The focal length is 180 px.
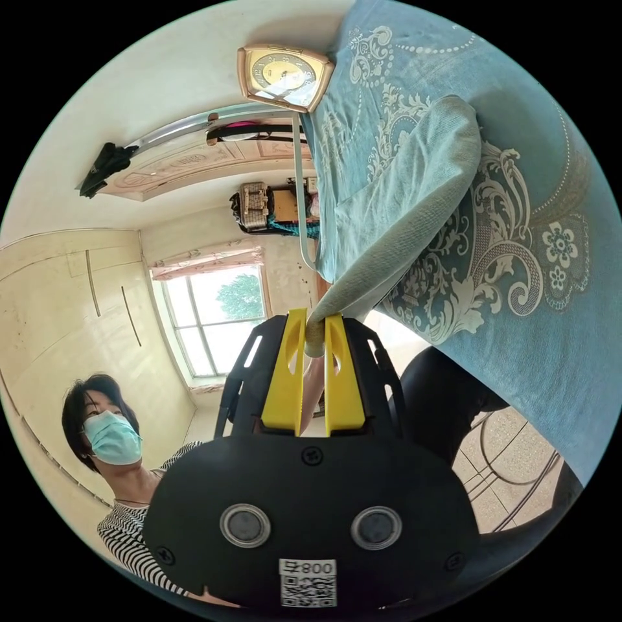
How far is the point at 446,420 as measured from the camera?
0.676 feet

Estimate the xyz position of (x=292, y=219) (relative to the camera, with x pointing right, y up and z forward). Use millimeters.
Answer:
(-282, 1242, 2144)

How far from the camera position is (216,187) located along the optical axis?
65.42 inches

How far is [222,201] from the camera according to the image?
7.194 ft

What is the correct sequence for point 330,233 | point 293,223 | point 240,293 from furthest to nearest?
point 240,293 → point 293,223 → point 330,233

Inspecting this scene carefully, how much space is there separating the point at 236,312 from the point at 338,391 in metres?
3.65

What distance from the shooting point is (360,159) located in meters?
0.36

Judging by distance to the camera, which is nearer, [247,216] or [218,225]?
[247,216]

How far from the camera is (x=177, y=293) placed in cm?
303.3

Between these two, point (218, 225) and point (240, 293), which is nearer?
point (218, 225)

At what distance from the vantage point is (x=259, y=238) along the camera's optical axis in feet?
9.04

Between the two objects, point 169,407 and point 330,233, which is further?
point 169,407

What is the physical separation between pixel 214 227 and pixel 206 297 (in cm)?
133.4

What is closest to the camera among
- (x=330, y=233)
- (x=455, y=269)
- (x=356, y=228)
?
(x=455, y=269)

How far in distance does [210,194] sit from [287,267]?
1670 mm

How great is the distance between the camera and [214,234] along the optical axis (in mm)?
2543

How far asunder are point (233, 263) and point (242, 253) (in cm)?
23.5

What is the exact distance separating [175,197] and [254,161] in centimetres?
114.1

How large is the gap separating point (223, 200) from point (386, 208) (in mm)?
2818

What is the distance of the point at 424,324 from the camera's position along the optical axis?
9.68 inches

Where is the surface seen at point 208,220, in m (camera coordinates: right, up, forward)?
(-1.724, 1.560, 2.431)

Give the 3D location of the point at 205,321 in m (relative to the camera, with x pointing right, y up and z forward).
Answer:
(-2.221, -0.097, 3.344)

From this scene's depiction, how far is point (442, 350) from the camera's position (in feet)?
0.70
